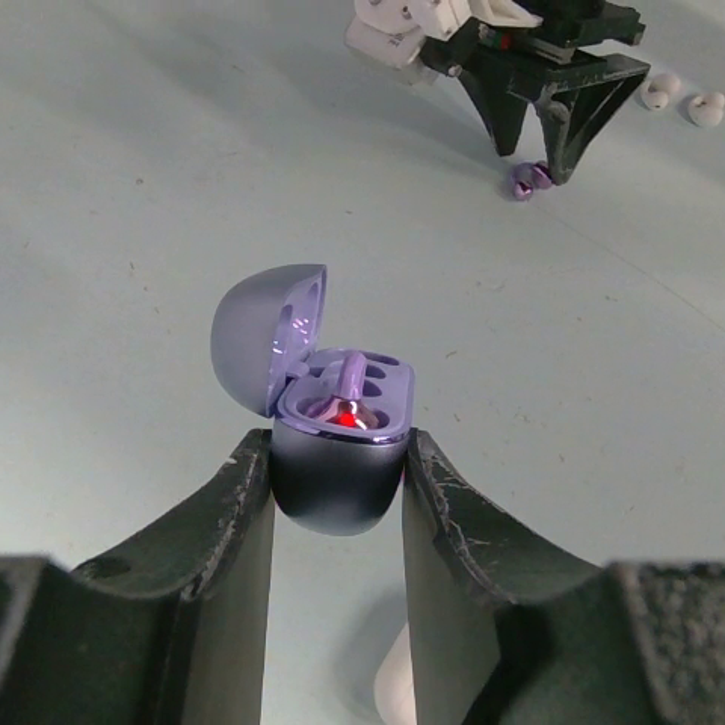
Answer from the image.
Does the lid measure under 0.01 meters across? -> no
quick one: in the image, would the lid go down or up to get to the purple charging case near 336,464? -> down
